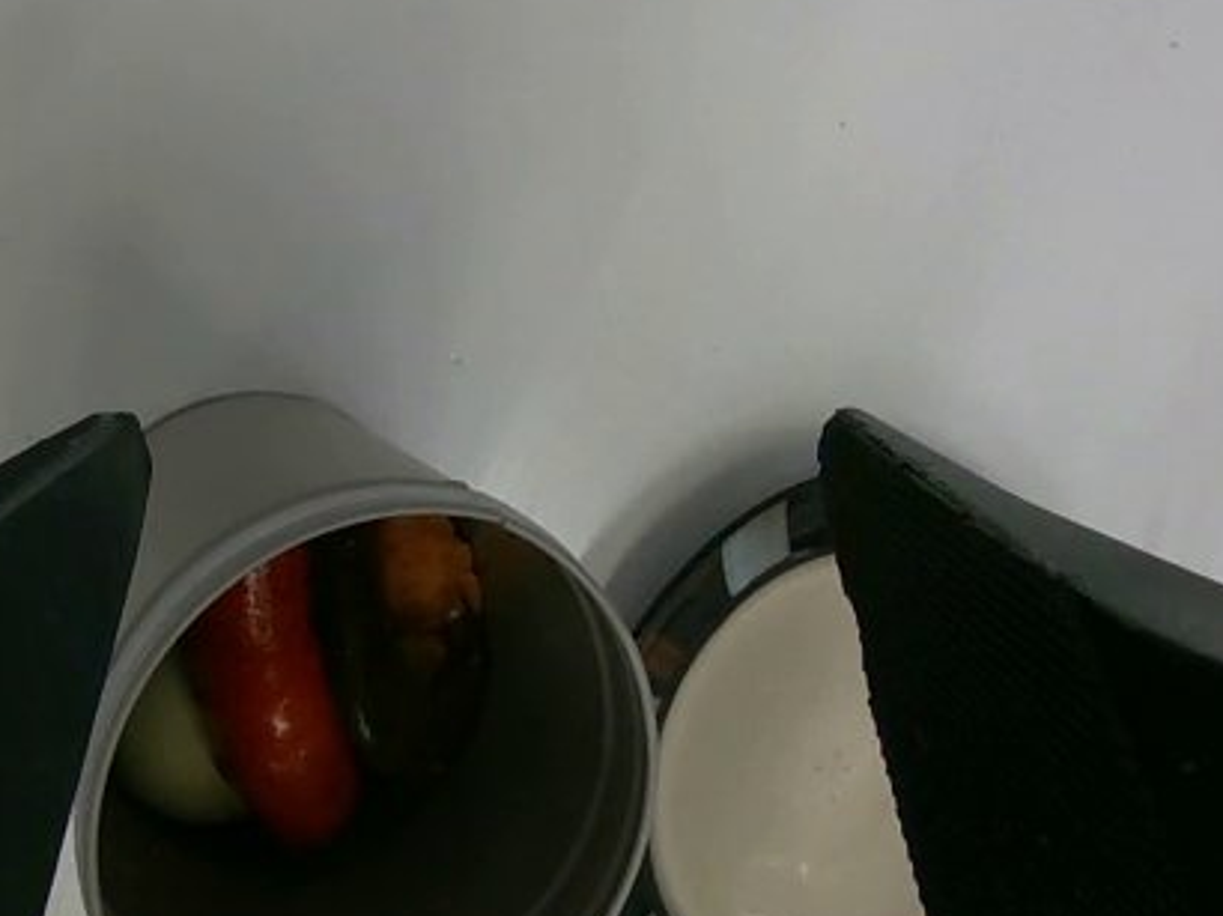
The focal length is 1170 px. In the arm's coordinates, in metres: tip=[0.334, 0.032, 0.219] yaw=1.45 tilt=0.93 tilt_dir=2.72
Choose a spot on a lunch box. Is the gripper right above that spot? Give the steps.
Lunch box: at (395, 899)
Going straight down, the gripper lands at: (230, 359)
Error right in the picture ≈ 0.019 m
Error up in the picture ≈ -0.114 m
Picture right, in the arm's axes = (cos(yaw), sin(yaw)) = (cos(1.45), sin(1.45)) = (0.121, 0.993)
Picture up, in the arm's axes = (-sin(yaw), cos(yaw)) = (-0.993, 0.121)
Move = error right × picture right + error up × picture up = 0.019 × (0.121, 0.993) + (-0.114) × (-0.993, 0.121) = (0.116, 0.005) m
New position = tip + move = (0.334, 0.032) + (0.116, 0.005) = (0.450, 0.037) m
Length of the move = √(0.116² + 0.005²) = 0.116 m
Lined up (within 0.02 m)? 0.116 ≥ 0.02, so no
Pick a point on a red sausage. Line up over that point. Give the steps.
Red sausage: at (278, 702)
Going straight down, the gripper lands at: (230, 359)
Error right in the picture ≈ -0.005 m (measured in the arm's xy plane; from this camera angle, the point appears right of the landing spot)
Error up in the picture ≈ -0.069 m
Picture right, in the arm's axes = (cos(yaw), sin(yaw)) = (cos(1.45), sin(1.45)) = (0.121, 0.993)
Picture up, in the arm's axes = (-sin(yaw), cos(yaw)) = (-0.993, 0.121)
Move = error right × picture right + error up × picture up = -0.005 × (0.121, 0.993) + (-0.069) × (-0.993, 0.121) = (0.068, -0.013) m
New position = tip + move = (0.334, 0.032) + (0.068, -0.013) = (0.402, 0.019) m
Length of the move = √(0.068² + (-0.013)²) = 0.069 m
Lined up already (within 0.02 m)? 0.069 ≥ 0.02, so no
